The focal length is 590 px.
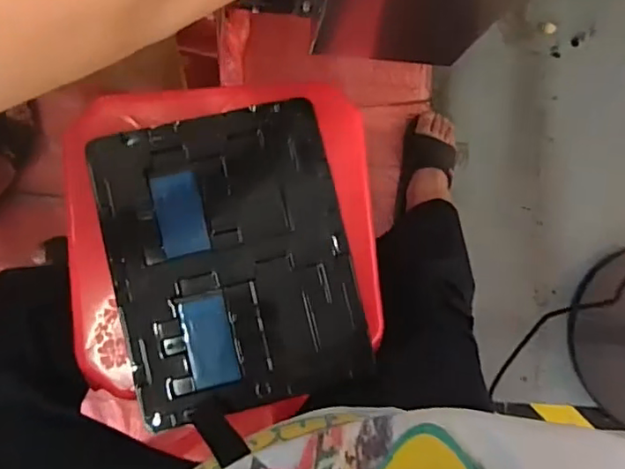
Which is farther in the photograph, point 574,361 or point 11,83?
point 574,361

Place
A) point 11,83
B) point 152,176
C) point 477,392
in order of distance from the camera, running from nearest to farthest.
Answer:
point 11,83 → point 152,176 → point 477,392

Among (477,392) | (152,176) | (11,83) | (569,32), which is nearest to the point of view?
(11,83)

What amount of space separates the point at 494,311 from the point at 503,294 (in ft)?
0.124

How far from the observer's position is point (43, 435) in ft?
1.715

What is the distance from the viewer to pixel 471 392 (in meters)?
0.620

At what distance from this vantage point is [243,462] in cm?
39.5

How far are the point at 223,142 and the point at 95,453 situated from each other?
308mm

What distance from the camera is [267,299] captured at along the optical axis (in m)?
0.560

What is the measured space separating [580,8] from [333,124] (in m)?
0.857

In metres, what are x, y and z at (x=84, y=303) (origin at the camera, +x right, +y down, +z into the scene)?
(-0.218, 0.066, 0.555)

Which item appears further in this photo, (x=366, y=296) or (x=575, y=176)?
(x=575, y=176)

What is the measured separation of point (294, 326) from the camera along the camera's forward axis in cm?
55.9

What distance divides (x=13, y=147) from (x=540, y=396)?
1.049m

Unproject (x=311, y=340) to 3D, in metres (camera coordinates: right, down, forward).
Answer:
(-0.001, 0.101, 0.557)

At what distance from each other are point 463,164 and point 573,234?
278mm

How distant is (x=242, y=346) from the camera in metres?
0.550

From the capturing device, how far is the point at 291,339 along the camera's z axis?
21.89 inches

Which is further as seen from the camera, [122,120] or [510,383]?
[510,383]

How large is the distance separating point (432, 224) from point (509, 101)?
0.346 meters

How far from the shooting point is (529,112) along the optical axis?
115.8 cm

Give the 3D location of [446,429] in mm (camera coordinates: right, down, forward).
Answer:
(70, 102, 309)

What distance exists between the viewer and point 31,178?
39.58 inches
